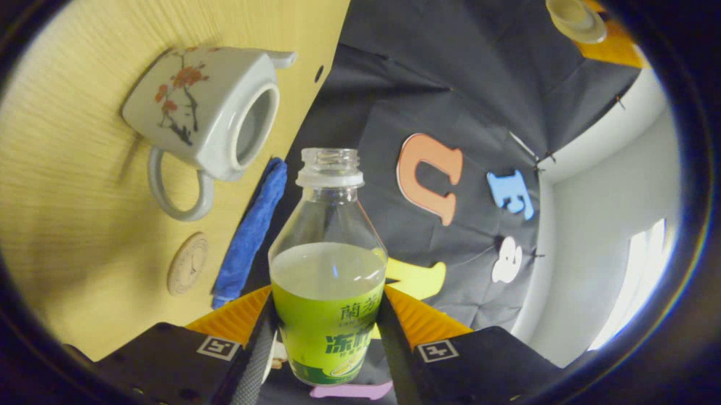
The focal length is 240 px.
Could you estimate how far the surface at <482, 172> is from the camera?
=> 38.7in.
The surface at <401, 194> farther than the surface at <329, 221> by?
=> 25.9in.
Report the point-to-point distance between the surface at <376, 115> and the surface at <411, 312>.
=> 31.8in.
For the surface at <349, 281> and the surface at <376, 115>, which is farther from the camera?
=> The surface at <376, 115>.
